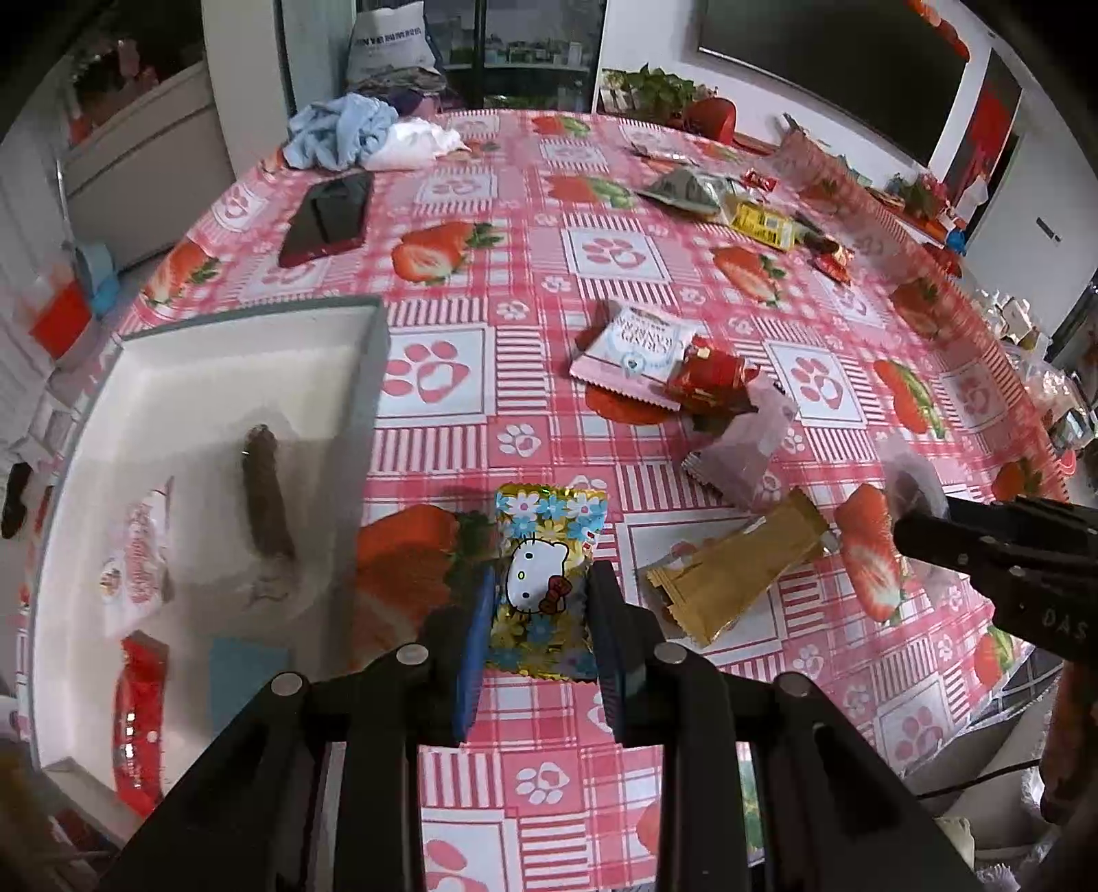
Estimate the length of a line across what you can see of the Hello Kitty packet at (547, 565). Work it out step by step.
True size ≈ 5.7 cm
Edge pixels: (540, 677), (552, 487)
Size in the image = √((552 − 540)² + (677 − 487)²) = 190 px
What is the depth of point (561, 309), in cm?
24.7
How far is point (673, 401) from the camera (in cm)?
20.0
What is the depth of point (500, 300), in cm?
24.7
